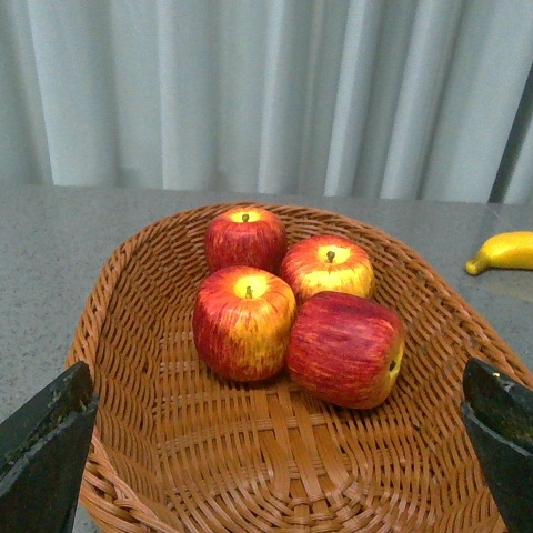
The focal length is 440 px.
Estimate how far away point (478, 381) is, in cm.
9.4
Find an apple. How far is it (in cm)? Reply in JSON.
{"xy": [347, 339], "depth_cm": 24.3}
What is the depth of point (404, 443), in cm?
25.3
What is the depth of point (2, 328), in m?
0.357
